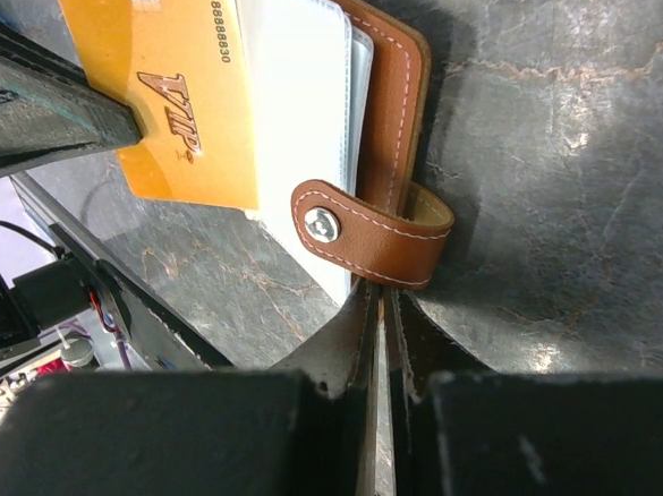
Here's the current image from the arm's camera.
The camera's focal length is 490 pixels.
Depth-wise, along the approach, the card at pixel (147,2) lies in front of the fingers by 2.0 in.
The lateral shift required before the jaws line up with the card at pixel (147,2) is 2.5 in to the left.
